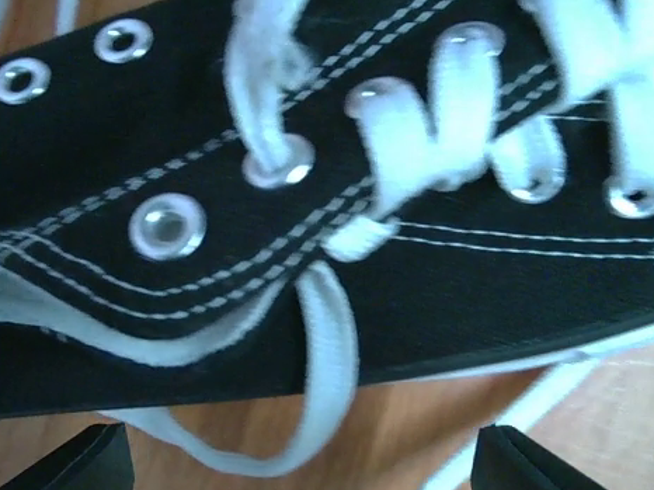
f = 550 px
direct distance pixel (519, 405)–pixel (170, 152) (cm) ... 9.3
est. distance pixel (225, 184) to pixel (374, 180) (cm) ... 2.0
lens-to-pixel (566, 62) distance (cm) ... 7.9
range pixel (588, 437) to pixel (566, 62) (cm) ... 8.9
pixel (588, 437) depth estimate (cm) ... 12.7
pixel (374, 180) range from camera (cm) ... 7.3
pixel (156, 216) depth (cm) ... 7.3
